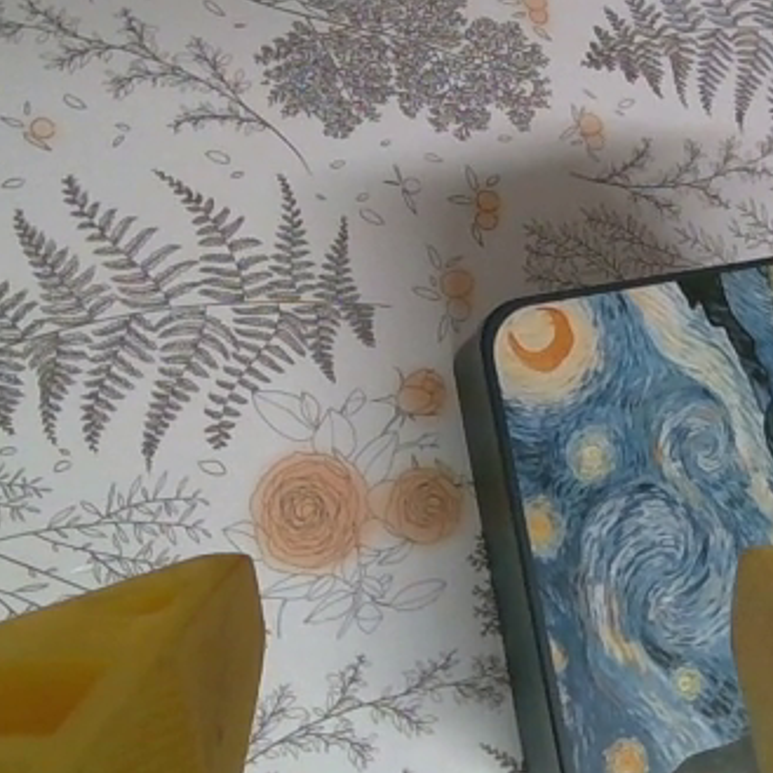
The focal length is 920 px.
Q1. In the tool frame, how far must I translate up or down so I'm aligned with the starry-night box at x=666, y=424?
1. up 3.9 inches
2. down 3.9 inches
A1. 2. down 3.9 inches

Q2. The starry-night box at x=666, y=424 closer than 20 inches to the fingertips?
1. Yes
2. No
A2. 1. Yes

